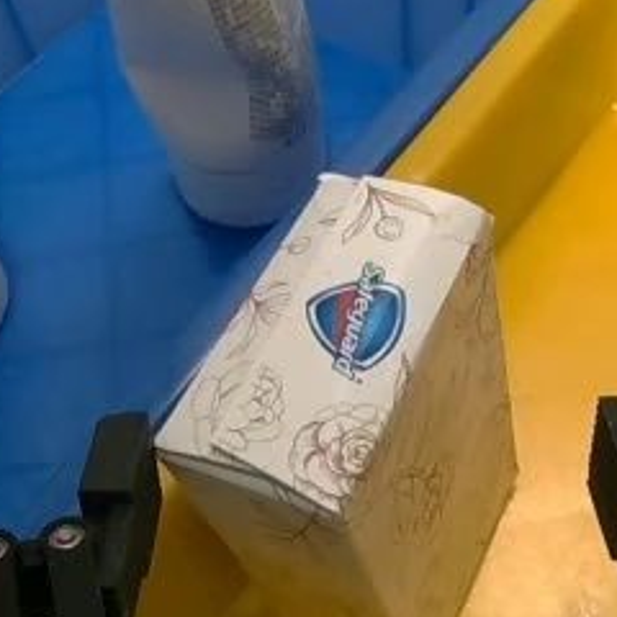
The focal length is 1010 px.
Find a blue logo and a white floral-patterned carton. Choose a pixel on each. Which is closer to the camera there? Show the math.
Blue logo: pixel (358, 320), depth ≈ 16.2 cm
White floral-patterned carton: pixel (340, 435), depth ≈ 14.2 cm
Compare the depths: 14.2 < 16.2
Answer: white floral-patterned carton
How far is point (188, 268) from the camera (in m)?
0.301
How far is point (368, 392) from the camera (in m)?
0.145
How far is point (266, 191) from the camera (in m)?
0.290
